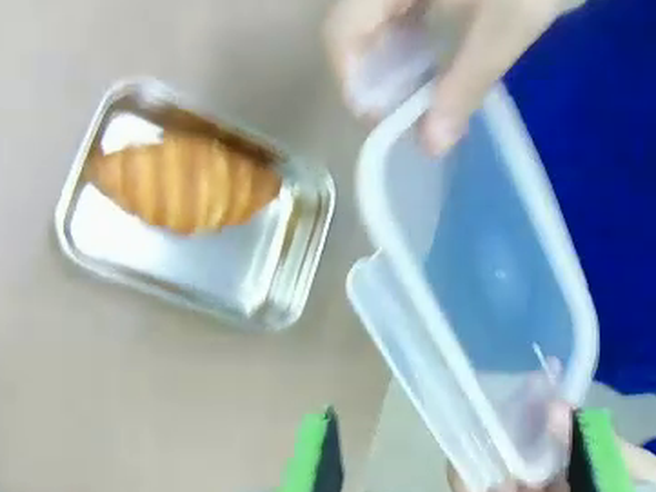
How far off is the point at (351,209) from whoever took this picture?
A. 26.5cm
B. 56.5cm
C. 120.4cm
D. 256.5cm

B

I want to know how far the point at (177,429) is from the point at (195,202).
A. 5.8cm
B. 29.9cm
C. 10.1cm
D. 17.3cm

D

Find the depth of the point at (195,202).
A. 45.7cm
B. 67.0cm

A

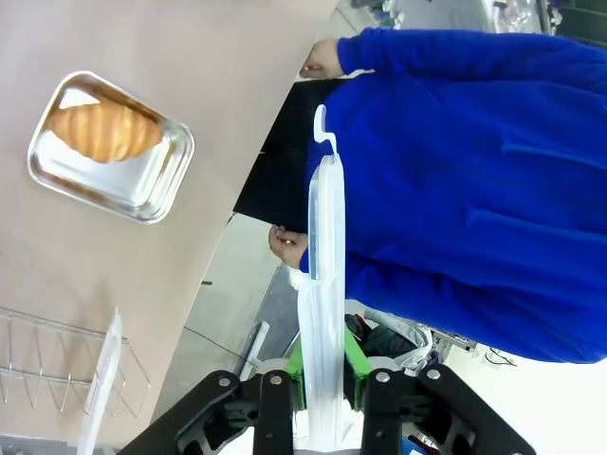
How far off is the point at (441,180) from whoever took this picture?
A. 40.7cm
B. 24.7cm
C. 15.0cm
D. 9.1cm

A

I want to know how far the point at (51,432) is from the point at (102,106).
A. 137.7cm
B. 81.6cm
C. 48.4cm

C

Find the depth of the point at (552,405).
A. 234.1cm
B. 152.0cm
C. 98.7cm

A

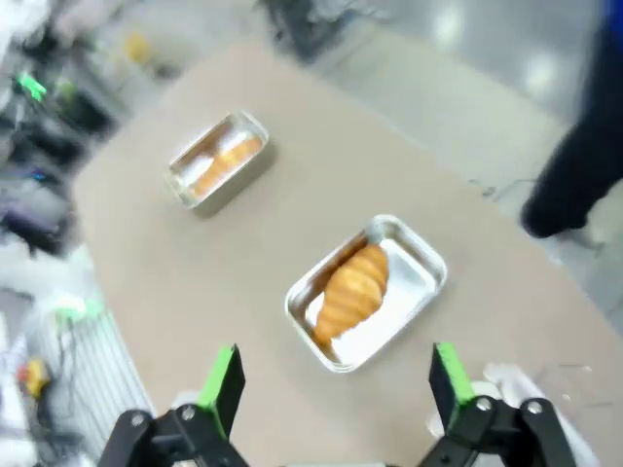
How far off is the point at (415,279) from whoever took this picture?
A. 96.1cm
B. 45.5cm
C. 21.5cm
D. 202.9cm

B

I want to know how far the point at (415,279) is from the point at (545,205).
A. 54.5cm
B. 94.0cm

B

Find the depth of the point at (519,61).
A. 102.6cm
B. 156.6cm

B

